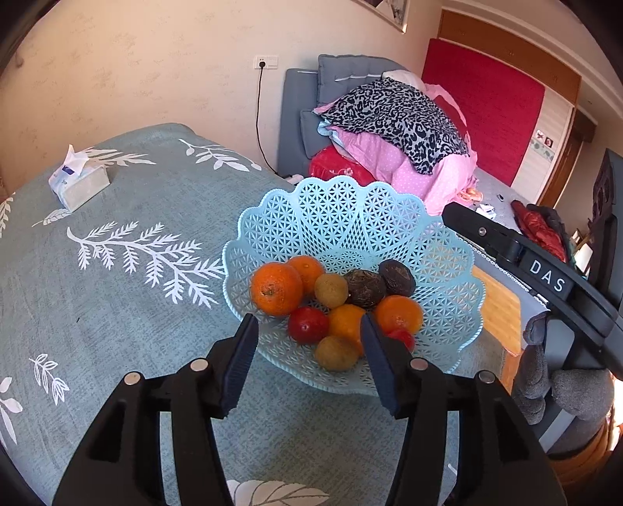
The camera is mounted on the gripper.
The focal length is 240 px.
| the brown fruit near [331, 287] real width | 2.4 cm |
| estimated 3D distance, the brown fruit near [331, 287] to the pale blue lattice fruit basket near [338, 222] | 10.8 cm |
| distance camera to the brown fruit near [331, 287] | 17.0 cm |
